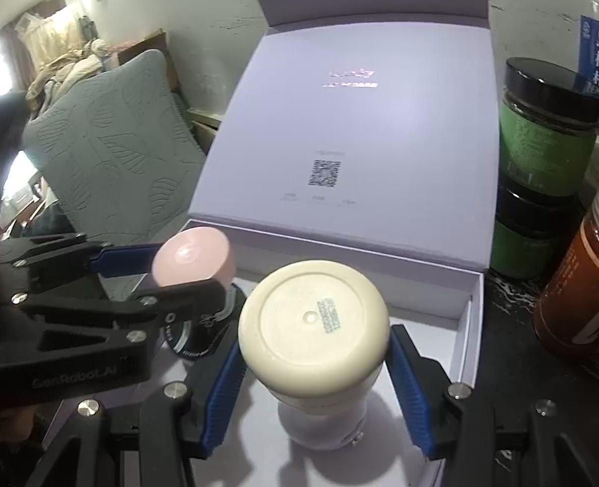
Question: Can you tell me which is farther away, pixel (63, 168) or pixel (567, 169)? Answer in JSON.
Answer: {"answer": "pixel (63, 168)"}

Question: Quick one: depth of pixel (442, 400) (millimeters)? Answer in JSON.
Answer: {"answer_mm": 72}

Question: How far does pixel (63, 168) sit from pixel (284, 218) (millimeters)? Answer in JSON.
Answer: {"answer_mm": 695}

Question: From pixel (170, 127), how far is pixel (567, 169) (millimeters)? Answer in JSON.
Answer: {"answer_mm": 839}

